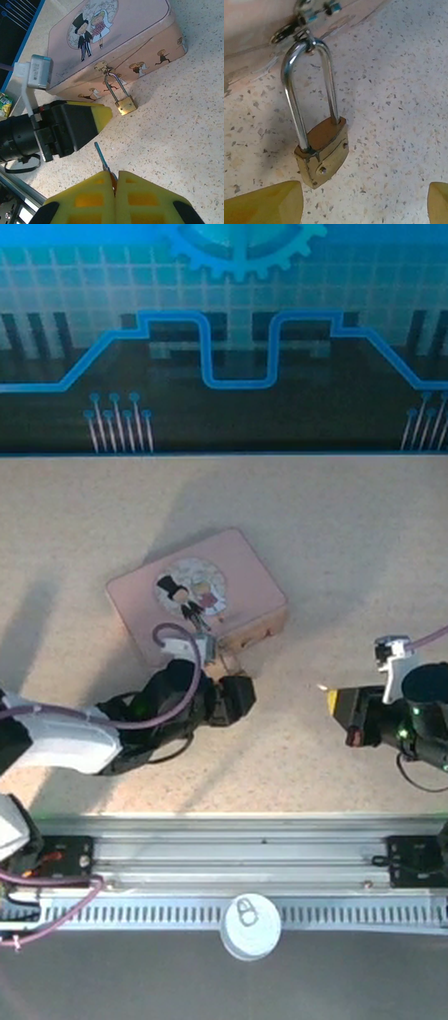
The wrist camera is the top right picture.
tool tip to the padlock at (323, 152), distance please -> 1.1 inches
